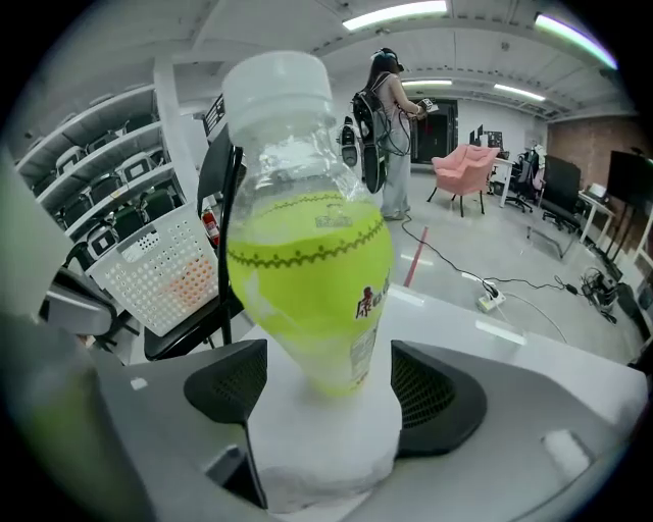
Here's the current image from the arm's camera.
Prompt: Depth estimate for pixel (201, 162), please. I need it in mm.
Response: That's 2439 millimetres.

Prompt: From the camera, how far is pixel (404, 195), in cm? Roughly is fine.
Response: Its depth is about 129 centimetres.

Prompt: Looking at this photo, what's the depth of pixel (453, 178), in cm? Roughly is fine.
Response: Approximately 128 centimetres.

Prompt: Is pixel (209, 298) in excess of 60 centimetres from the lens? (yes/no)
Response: no

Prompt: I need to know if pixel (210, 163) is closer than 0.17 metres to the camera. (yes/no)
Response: no

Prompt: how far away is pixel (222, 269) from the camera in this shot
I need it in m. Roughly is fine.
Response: The camera is 0.27 metres from pixel (222, 269).

